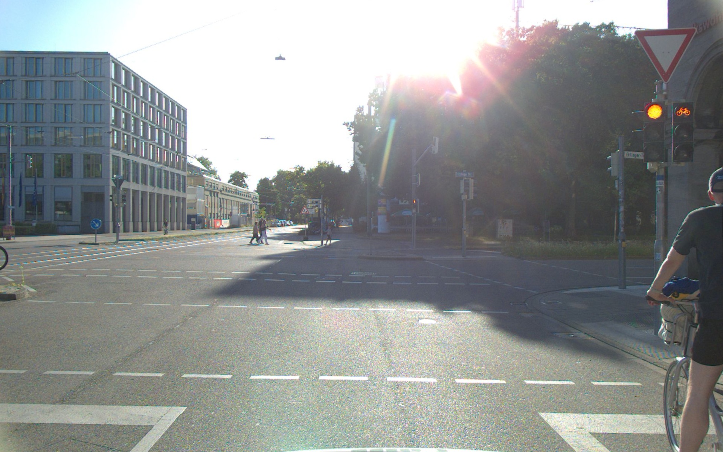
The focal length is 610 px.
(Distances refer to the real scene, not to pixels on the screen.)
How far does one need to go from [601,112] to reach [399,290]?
33850 millimetres

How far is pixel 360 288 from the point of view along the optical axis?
1468cm

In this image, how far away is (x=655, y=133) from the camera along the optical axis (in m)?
8.50

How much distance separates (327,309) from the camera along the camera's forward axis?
11.1 metres

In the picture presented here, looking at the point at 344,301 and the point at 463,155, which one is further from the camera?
the point at 463,155

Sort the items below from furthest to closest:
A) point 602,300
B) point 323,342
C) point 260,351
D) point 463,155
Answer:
point 463,155, point 602,300, point 323,342, point 260,351

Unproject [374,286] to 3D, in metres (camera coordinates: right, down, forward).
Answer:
(0.18, 1.54, 15.44)

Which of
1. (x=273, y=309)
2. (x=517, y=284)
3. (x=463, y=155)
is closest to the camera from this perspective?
(x=273, y=309)

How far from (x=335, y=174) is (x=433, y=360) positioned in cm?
6935

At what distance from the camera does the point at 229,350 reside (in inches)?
294

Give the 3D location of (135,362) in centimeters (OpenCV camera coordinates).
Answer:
(-258, 148, 676)

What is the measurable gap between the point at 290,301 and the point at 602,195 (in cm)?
3434

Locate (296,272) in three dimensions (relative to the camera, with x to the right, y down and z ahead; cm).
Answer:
(-220, 147, 1890)

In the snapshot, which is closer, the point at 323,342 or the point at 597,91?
the point at 323,342

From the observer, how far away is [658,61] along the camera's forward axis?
28.4ft

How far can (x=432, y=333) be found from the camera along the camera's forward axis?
904cm

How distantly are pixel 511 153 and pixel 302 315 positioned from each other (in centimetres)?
3364

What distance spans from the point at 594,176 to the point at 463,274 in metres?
27.8

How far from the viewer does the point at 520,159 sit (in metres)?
42.5

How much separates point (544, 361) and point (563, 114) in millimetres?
38157

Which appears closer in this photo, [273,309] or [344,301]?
[273,309]

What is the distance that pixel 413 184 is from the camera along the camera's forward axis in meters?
40.7

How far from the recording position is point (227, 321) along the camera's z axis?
31.2ft
